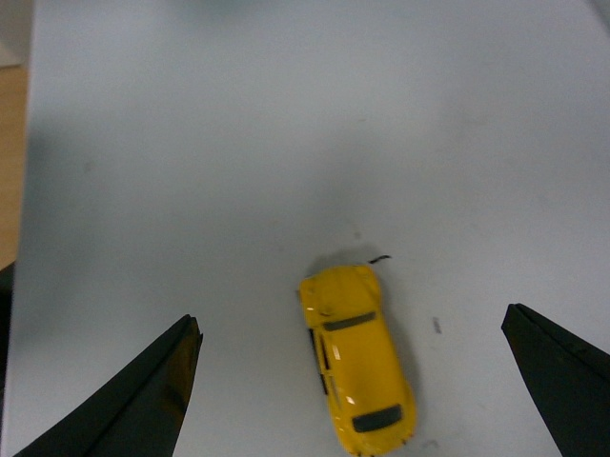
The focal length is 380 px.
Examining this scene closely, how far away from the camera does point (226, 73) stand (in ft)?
0.967

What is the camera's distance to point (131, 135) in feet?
0.891

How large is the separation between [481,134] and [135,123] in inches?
10.11

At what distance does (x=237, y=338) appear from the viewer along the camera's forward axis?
0.745 feet

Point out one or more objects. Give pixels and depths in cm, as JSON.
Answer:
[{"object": "toy", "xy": [355, 357], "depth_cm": 19.2}]

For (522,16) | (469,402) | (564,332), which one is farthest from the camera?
(522,16)

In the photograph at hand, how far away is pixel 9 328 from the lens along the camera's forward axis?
0.227m

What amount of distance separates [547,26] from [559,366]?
357 mm

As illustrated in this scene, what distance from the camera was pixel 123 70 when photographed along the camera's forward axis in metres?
0.292

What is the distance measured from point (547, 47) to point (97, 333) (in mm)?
405

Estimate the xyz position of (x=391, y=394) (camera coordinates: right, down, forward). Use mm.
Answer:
(43, 80, 187)

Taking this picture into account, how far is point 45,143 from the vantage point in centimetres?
26.9

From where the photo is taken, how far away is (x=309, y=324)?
0.209 metres

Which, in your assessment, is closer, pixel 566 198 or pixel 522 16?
pixel 566 198

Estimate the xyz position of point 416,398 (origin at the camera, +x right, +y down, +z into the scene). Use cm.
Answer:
(6.4, 9.5, 21.7)

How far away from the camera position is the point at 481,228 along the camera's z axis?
10.09 inches

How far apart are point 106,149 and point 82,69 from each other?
79mm

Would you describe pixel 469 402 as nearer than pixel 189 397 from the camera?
No
